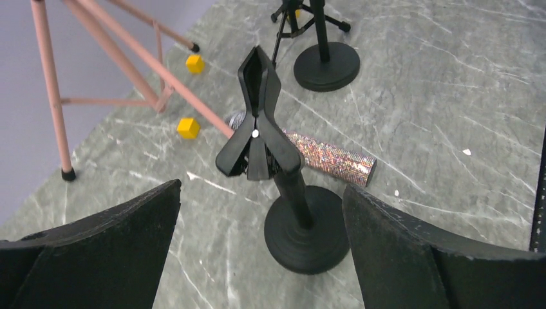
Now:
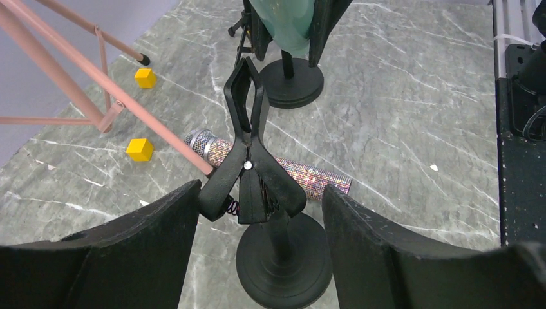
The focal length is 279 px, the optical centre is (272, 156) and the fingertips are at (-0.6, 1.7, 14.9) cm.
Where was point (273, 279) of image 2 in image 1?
[295, 245]
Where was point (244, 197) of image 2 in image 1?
[252, 160]
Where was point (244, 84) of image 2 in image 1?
[257, 68]
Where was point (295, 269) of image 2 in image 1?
[315, 237]
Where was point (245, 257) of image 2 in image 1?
[272, 225]
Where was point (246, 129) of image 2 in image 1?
[256, 104]
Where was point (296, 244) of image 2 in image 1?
[318, 216]
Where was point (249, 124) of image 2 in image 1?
[258, 100]
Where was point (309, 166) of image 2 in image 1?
[337, 146]
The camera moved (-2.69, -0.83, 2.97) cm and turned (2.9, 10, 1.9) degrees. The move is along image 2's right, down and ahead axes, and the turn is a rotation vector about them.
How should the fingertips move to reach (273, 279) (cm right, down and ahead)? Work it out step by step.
In image 1: (295, 245)
Lens distortion: small
Without the rotation = (295, 245) rotated by (-2.9, -10, -1.9) degrees = (249, 261)
Shift in x = 249 - 273 = -24 px
Pixels from centre = 249 - 272 = -23 px
Depth = (focal length * move right - pixels from centre * move ahead) / shift = (279 * (-2.69) - (-23) * 2.97) / (-24) = (-750.51 - (-68.31)) / (-24) = -682.2 / (-24) = 28.4 cm
Right of the camera = (x - centre x) * depth / focal length = (273 - 272) * 28.4 / 279 = 0.1 cm
Down from the camera = (y - centre y) * depth / focal length = (279 - 156) * 28.4 / 279 = 12.5 cm
Offset = (right, down, depth) - fingertips = (0.1, 12.5, 28.4) - (-0.6, 1.7, 14.9) = (0.7, 10.8, 13.5) cm
Would closing now pinch that exact spot? no
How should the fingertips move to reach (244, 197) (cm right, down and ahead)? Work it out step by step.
In image 1: (252, 160)
Lens distortion: small
Without the rotation = (252, 160) rotated by (-2.9, -10, -1.9) degrees = (202, 176)
Shift in x = 202 - 244 = -42 px
Pixels from centre = 202 - 272 = -70 px
Depth = (focal length * move right - pixels from centre * move ahead) / shift = (279 * (-2.69) - (-70) * 2.97) / (-42) = (-750.51 - (-207.9)) / (-42) = -542.61 / (-42) = 12.9 cm
Right of the camera = (x - centre x) * depth / focal length = (244 - 272) * 12.9 / 279 = -1.3 cm
Down from the camera = (y - centre y) * depth / focal length = (197 - 156) * 12.9 / 279 = 1.9 cm
Offset = (right, down, depth) - fingertips = (-1.3, 1.9, 12.9) - (-0.6, 1.7, 14.9) = (-0.7, 0.2, -2.0) cm
Would closing now pinch that exact spot? maybe
